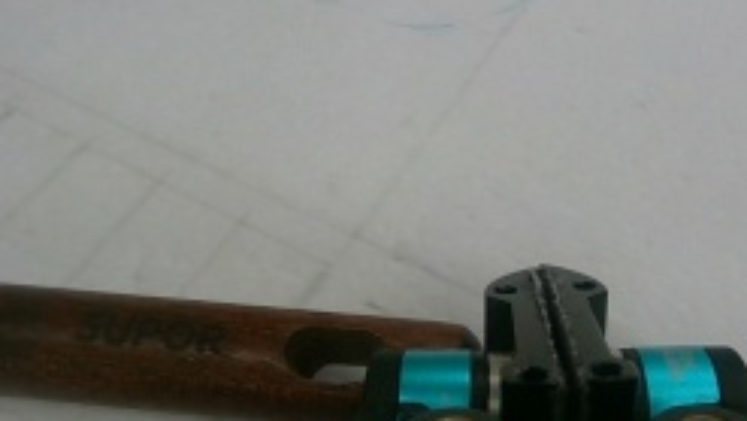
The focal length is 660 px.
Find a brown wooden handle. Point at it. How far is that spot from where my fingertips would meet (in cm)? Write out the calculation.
Where the fingertips would meet: pixel (523, 340), depth ≈ 11.2 cm
Brown wooden handle: pixel (10, 340), depth ≈ 10.3 cm
Ahead = object depth - fingertip depth = 10.3 - 11.2 = -0.9 cm
Right of the fingertips ≈ -8.2 cm
Down from the fingertips ≈ 0.0 cm
Straight-line distance = √(ahead² + right² + down²) = √((-0.9)² + (-8.2)² + 0.0²) = 8.2 cm
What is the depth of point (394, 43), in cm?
14.8
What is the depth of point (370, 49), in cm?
14.6
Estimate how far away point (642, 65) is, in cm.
14.7
